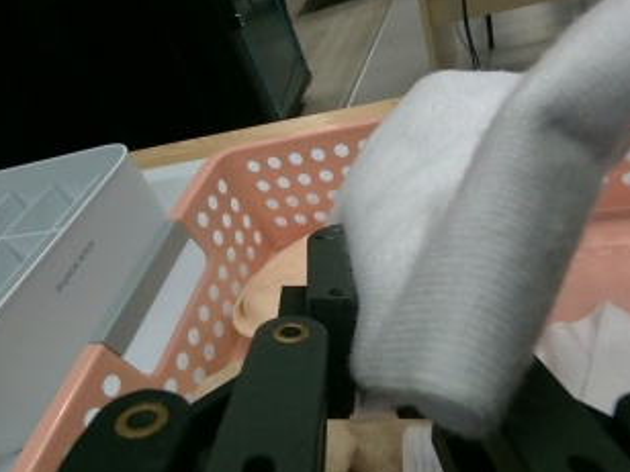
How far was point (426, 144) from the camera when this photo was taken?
108 millimetres

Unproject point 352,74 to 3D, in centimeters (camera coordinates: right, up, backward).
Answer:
(18.6, 78.8, -216.7)

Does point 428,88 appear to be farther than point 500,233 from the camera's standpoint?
Yes

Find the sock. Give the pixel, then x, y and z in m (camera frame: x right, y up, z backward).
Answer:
(463, 240), at (0.023, -0.001, -0.067)

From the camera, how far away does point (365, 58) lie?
227.0 centimetres

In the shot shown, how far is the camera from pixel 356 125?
25.1 centimetres

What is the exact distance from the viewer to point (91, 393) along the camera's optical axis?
18.4cm

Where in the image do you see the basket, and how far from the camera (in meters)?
(230, 209), 0.285 meters

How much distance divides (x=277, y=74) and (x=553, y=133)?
6.154ft

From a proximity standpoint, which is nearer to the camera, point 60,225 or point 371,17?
point 60,225

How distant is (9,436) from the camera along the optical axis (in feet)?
0.86

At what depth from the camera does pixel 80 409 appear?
0.18 metres

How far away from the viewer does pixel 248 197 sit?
0.30 metres

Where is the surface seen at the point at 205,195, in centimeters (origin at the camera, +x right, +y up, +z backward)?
(-6.5, 2.4, -26.7)

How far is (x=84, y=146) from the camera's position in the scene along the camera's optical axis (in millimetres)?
1426

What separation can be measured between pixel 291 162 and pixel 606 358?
0.19 metres

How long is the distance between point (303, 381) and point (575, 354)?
17.2 cm

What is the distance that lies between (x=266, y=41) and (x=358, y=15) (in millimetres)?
1287

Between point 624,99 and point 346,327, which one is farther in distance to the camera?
point 346,327
